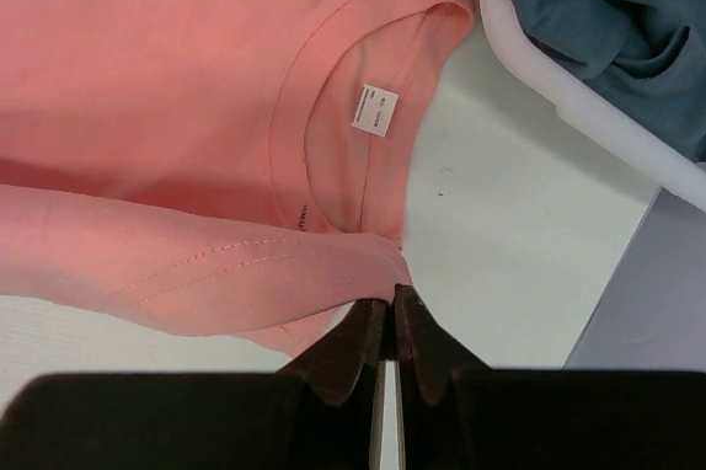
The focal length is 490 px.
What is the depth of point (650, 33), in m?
0.21
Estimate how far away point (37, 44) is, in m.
0.23
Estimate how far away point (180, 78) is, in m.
0.25
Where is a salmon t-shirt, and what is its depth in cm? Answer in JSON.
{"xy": [194, 187], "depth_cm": 27.5}
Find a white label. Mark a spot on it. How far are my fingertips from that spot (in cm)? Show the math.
Where the fingertips would meet: pixel (389, 291), depth: about 14.9 cm
White label: pixel (378, 102), depth: about 27.3 cm
Forward = object depth - fingertip depth = 27.3 - 14.9 = 12.4 cm
Right of the fingertips: about -0.6 cm
Down from the fingertips: about -8.8 cm
Straight-line distance = sqrt(forward^2 + right^2 + down^2) = sqrt(12.4^2 + (-0.6)^2 + (-8.8)^2) = 15.2 cm
